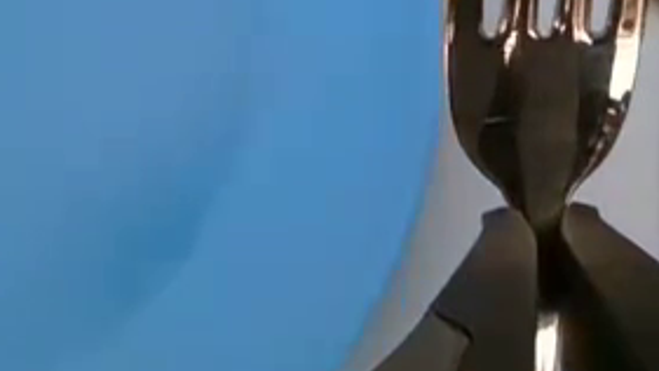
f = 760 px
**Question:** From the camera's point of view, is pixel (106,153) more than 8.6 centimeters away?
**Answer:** Yes.

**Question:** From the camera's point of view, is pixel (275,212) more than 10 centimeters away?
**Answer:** Yes.

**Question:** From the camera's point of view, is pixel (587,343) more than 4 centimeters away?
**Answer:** Yes.

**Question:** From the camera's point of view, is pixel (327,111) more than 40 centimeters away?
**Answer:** No.

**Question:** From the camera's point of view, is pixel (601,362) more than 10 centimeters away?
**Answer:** No.

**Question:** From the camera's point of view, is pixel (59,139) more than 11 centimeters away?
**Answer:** Yes.

